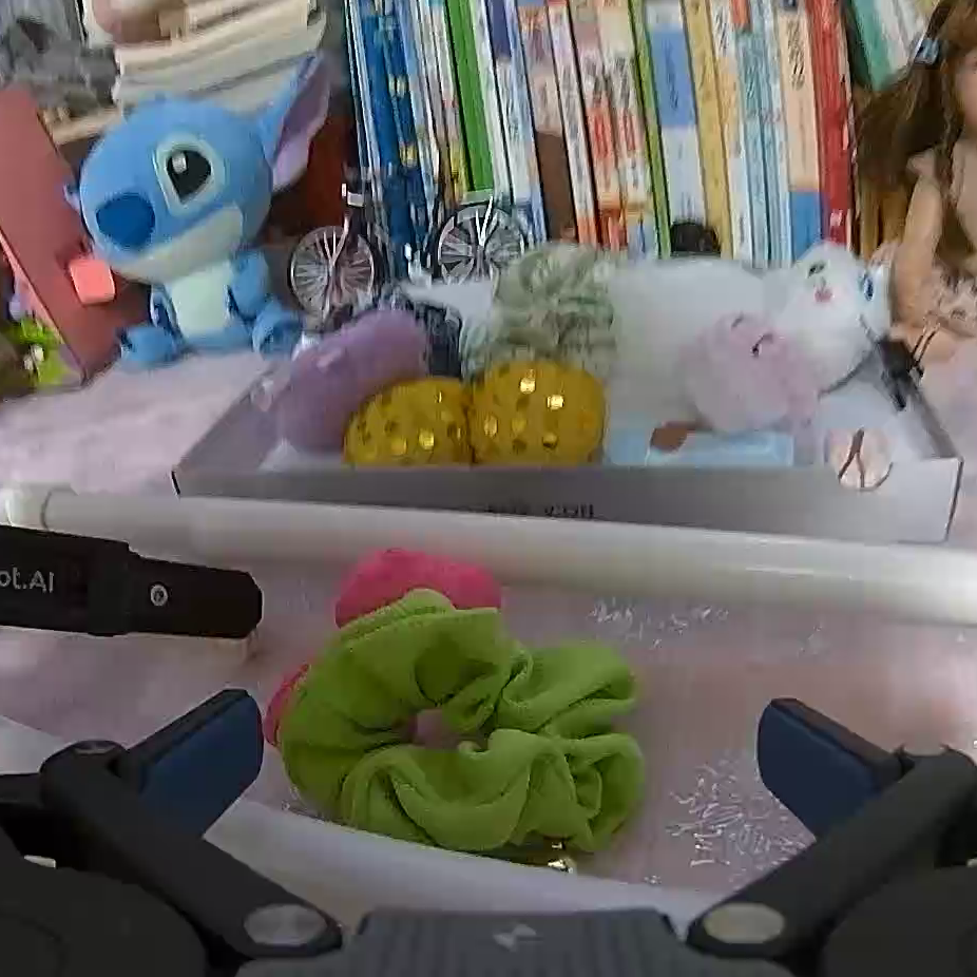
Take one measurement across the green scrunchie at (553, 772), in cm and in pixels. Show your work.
Real span ≈ 8.8 cm
Edge pixels: (298, 681), (641, 782)
Span in pixels = √((641 - 298)² + (782 - 681)²) = 358 px
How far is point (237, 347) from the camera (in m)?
0.521
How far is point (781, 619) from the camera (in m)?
0.237
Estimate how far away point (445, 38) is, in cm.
49.3
